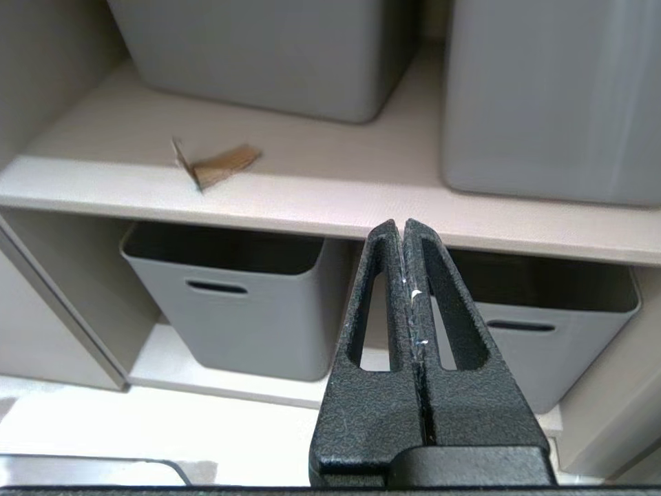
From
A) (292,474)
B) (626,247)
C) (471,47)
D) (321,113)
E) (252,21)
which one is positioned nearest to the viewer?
(471,47)

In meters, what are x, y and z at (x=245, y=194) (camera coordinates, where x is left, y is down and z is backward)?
(0.086, -0.055, -0.464)

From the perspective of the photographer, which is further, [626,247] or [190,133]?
[190,133]

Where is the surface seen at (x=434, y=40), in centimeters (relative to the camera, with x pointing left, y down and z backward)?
(-16.6, -32.9, -69.3)

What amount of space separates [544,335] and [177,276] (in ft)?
1.495

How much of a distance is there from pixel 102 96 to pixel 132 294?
310 mm

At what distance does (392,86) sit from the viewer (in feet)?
1.872

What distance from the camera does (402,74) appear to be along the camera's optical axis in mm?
612

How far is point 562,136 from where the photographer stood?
0.369 metres

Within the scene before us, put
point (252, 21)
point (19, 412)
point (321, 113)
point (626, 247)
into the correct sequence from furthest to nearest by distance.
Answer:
point (19, 412)
point (321, 113)
point (252, 21)
point (626, 247)

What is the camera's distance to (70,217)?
595mm

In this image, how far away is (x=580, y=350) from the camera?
54.0 centimetres

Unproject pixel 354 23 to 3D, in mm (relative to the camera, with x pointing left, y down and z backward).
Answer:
(-25, -224, -441)

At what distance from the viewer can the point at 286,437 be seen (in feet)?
2.371

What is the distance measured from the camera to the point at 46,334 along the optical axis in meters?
0.660

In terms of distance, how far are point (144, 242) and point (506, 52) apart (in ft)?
1.591

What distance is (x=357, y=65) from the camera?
474mm

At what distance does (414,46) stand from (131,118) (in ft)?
1.334

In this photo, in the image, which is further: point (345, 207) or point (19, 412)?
point (19, 412)

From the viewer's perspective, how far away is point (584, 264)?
0.628 m

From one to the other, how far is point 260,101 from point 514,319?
40.3 centimetres

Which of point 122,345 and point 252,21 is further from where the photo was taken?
point 122,345

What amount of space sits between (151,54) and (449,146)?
385 millimetres
